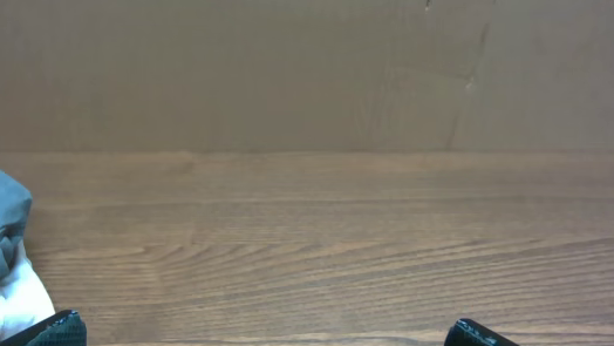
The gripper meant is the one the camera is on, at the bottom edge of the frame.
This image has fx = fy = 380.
Where does the cloth at (11,306) sit laterally compared with the fingertips?
Options: left by 19 cm | right by 19 cm
Answer:
left by 19 cm
find the forward offset of the cloth at (11,306) from the fingertips along the approach axis
Options: 3 cm | 15 cm | 7 cm
Answer:
15 cm
